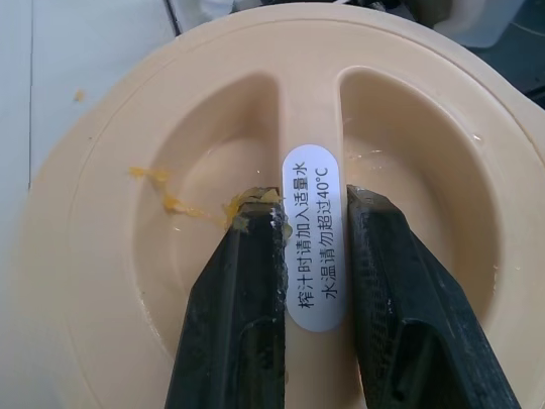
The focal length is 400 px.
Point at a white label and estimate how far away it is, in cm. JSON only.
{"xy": [311, 237], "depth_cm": 8.6}
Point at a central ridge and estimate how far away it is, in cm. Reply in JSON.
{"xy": [309, 117], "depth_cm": 10.2}
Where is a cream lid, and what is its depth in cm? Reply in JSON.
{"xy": [454, 177], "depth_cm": 10.9}
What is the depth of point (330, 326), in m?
0.080
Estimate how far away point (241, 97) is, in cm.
11.5
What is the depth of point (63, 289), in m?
0.092
